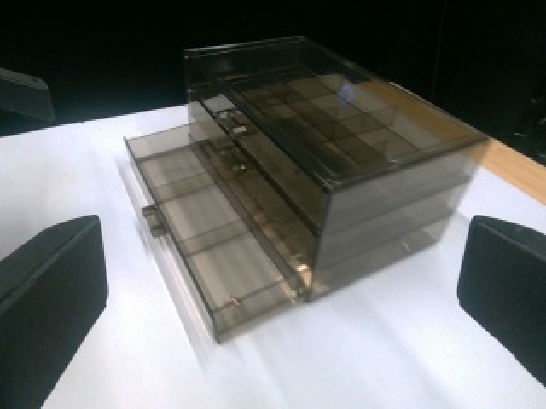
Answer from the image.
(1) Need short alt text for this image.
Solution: Tinted clear organizer with an open drawer
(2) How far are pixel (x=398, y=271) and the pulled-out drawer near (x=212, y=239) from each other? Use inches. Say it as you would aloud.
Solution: six inches
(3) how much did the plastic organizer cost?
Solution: Can't tell from the photo.
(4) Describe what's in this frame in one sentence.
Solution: A smoky see-through plastic drawer box sits on a white surface with its bottom drawer pulled open, and dark gripper fingers show at the left and right edges.
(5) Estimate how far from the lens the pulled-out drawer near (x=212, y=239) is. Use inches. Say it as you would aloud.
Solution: twelve inches
